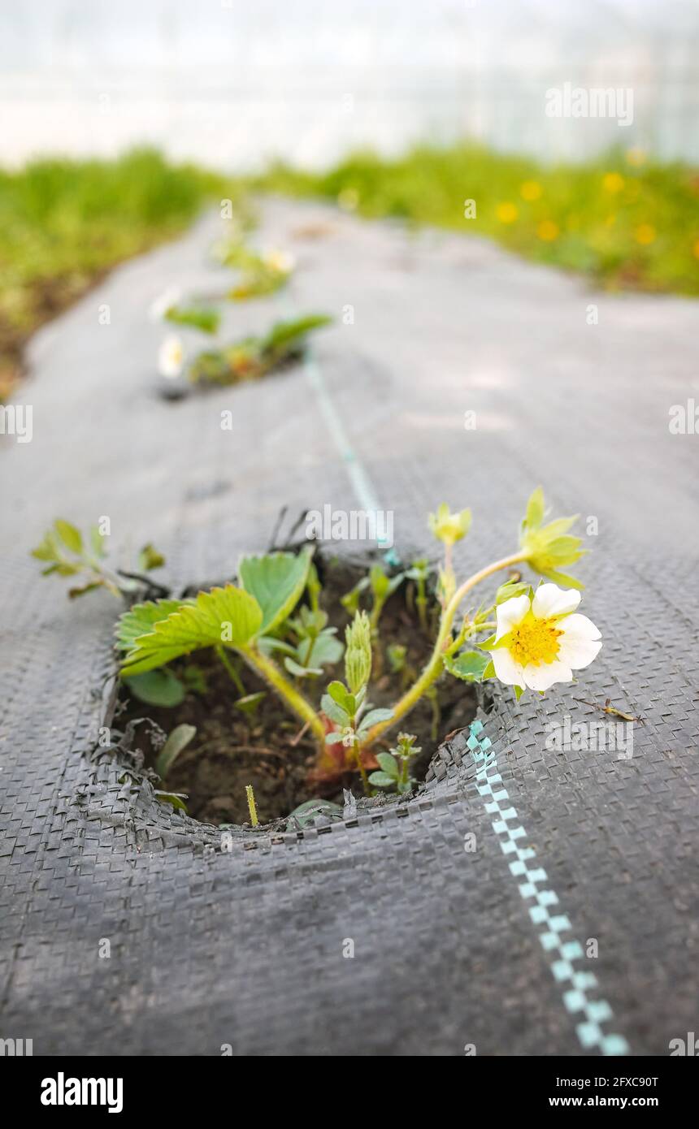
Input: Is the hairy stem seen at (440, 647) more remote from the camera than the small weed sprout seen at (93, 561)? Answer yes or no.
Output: no
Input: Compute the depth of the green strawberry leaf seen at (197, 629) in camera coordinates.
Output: roughly 10.7 inches
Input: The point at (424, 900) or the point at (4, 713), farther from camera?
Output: the point at (4, 713)
